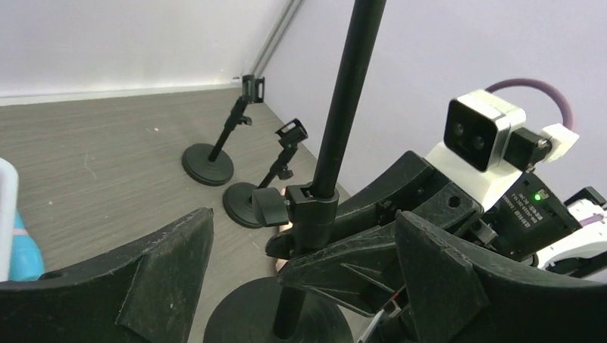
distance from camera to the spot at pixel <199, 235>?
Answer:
13.0 cm
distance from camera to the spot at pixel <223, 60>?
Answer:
90.9 cm
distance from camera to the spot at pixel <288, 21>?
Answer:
92.8 cm
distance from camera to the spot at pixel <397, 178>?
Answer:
22.1 cm
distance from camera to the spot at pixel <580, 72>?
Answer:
61.1 cm
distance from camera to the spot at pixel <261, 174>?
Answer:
78.6 cm
